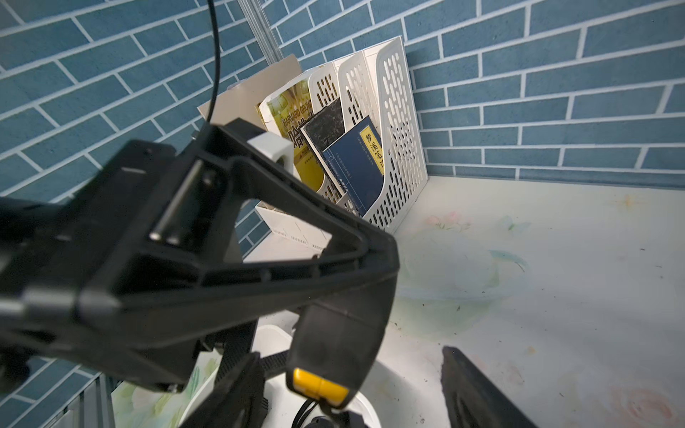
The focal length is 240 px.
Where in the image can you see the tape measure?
[334,348]

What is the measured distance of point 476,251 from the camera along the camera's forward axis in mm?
393

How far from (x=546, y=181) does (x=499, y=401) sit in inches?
21.34

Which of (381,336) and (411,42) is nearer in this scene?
(381,336)

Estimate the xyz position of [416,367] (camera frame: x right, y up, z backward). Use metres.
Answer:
(0.089, -0.171, -0.305)

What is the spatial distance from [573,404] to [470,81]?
0.453 m

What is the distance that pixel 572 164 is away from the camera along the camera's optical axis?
0.425 metres

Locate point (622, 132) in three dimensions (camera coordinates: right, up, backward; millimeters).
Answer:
(416, 127, -362)

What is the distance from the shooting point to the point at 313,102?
0.485 meters

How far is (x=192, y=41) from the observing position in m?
0.531

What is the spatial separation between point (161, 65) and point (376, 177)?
1.631ft

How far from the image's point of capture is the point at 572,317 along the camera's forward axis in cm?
28.4

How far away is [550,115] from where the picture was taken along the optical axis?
1.311 feet

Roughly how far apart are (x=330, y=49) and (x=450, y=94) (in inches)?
11.54

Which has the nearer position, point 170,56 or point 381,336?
point 381,336

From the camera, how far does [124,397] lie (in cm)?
44.6

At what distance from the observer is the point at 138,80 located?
0.478 meters

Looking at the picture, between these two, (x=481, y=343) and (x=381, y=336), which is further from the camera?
(x=481, y=343)
